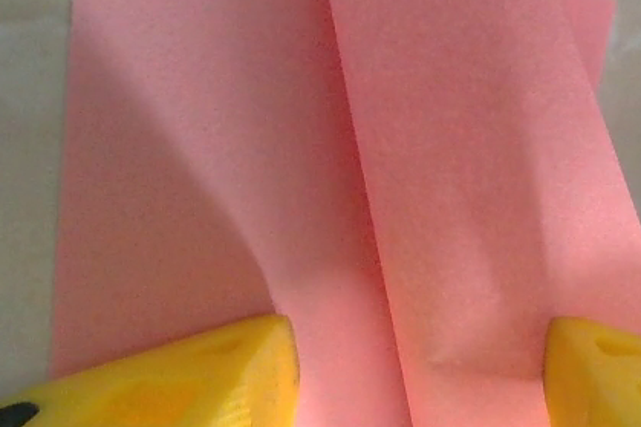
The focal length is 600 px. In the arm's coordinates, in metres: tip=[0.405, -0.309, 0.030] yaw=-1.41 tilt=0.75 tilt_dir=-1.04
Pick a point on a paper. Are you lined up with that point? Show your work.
Paper: pixel (216, 201)
Spot straight below the gripper: (417, 345)
Offset right in the image ≈ -0.024 m
Offset up in the image ≈ 0.025 m
Image right, in the arm's axes = (cos(yaw), sin(yaw)) = (cos(-1.41), sin(-1.41)) = (0.160, -0.987)
Image up, in the arm's axes = (-sin(yaw), cos(yaw)) = (0.987, 0.160)
Move = offset right · image right + offset up · image up = -0.024 · (0.160, -0.987) + 0.025 · (0.987, 0.160) = (0.021, 0.028) m
Goal = tip + move = (0.405, -0.309) + (0.021, 0.028) = (0.426, -0.281) m
Distance to move = √(0.021² + 0.028²) = 0.035 m
Lined up (within 0.02 m)? 0.035 ≥ 0.02, so no
